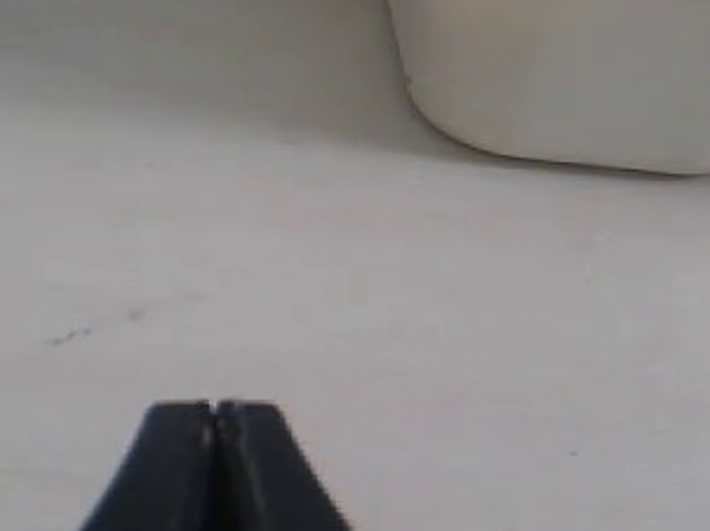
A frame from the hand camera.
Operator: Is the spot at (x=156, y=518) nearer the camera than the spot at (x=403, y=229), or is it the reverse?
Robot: The spot at (x=156, y=518).
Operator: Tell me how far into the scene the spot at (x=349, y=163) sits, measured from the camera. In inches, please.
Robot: 18.9 in.
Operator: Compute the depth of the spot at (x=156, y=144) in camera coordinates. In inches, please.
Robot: 18.4 in.
